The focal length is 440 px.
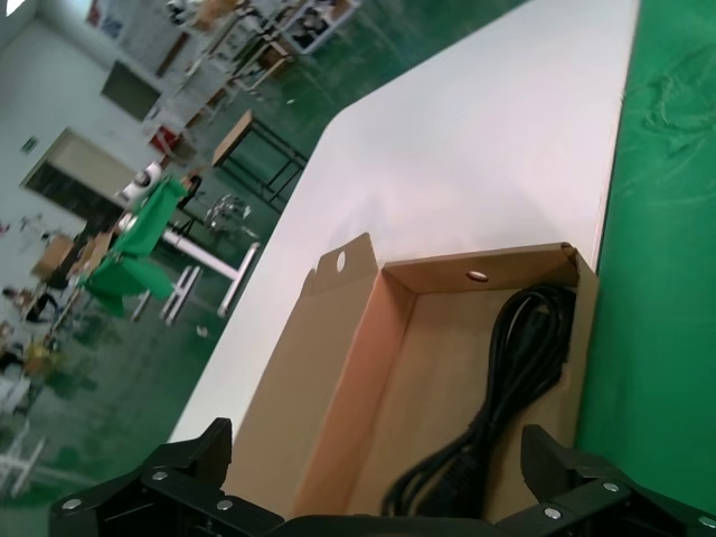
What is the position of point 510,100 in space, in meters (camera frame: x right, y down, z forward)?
(0.177, -0.188, 0.496)

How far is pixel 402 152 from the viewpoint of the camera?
61.0cm

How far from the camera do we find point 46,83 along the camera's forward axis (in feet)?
15.752

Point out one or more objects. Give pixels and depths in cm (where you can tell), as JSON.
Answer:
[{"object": "box wall", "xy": [367, 386], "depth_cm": 39.0}, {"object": "cord", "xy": [526, 358]}]

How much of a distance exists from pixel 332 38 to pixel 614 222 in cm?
403.5

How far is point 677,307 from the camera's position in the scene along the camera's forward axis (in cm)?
27.1

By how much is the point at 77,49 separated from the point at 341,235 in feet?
19.205

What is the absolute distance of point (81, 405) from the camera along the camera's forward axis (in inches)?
141.62

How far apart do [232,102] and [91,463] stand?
3392 mm

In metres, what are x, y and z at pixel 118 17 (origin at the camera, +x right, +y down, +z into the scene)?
(-2.481, -2.599, 4.540)

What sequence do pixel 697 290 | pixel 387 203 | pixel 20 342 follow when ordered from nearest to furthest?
pixel 697 290 → pixel 387 203 → pixel 20 342

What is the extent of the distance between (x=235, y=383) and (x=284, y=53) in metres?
3.898

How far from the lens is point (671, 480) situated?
0.756 ft

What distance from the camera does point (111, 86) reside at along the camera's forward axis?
4.927 metres

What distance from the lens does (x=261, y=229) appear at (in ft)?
9.772

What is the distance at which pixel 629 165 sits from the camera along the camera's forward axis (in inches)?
13.67

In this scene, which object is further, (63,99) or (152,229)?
(63,99)

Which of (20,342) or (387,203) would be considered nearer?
(387,203)
